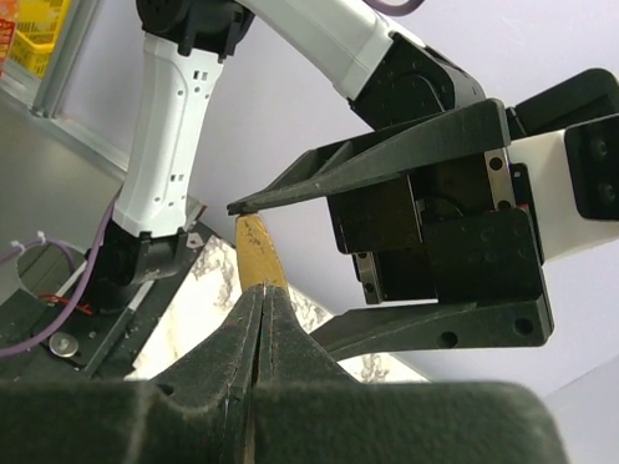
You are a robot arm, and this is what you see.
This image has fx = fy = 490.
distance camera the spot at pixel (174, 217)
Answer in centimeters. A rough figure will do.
52 cm
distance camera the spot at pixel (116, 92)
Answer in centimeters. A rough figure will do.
76 cm
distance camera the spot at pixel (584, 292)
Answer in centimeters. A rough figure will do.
83 cm
